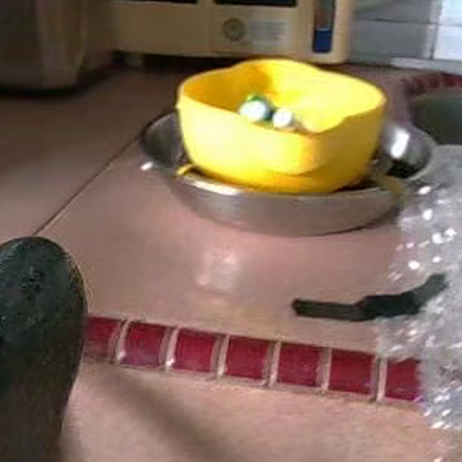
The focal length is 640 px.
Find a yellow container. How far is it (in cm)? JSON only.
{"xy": [242, 157], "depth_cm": 29.3}
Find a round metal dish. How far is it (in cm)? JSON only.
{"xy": [405, 154], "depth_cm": 36.0}
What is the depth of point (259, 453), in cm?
24.9
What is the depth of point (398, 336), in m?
0.239
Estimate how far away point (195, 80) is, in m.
0.352
